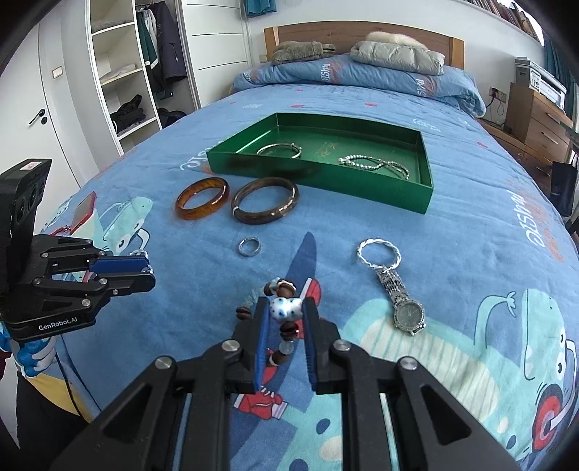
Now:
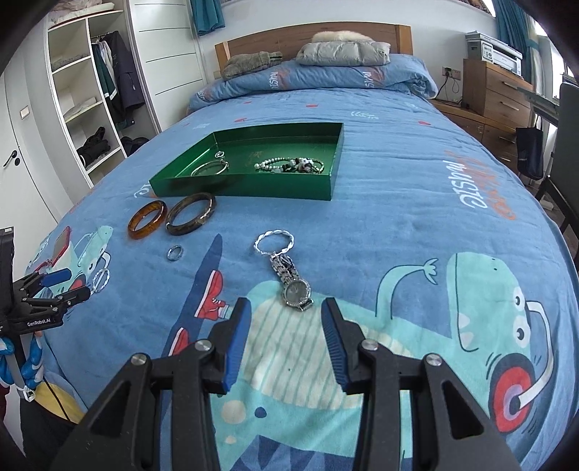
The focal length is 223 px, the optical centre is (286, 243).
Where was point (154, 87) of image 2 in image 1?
[197, 62]
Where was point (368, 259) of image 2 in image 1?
[467, 286]
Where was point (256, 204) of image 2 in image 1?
[347, 203]
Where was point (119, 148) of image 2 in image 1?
[155, 118]
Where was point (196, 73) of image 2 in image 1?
[241, 54]
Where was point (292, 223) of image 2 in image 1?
[394, 234]
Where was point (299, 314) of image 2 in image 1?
[409, 339]
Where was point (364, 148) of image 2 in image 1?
[439, 162]
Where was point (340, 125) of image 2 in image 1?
[418, 133]
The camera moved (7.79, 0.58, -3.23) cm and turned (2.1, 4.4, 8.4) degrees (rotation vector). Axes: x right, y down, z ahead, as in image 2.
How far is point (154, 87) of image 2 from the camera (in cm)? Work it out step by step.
In image 1: (197, 62)
Lens distortion: too large to triangulate
Depth ≈ 109.6 cm
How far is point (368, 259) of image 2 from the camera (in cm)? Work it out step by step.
In image 1: (467, 286)
Lens distortion: too large to triangulate
Depth ≈ 18.7 cm
